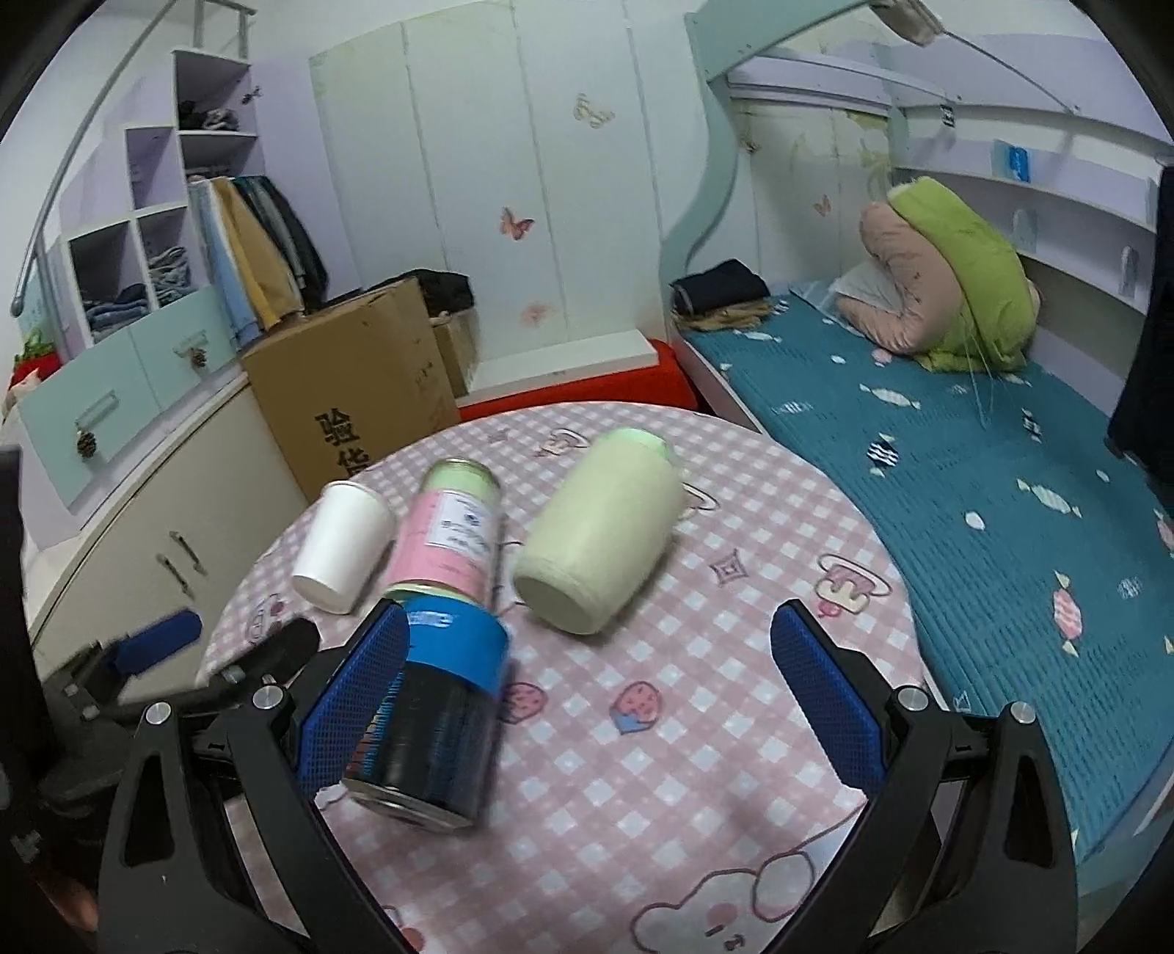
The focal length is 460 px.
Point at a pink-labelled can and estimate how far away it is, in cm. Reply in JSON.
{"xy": [446, 548], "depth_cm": 25.8}
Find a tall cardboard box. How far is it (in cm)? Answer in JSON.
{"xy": [352, 382], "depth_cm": 97.1}
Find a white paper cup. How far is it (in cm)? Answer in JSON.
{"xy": [352, 528], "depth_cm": 31.4}
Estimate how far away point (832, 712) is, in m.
0.075
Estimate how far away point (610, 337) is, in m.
1.665
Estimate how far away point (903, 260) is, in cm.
100.2
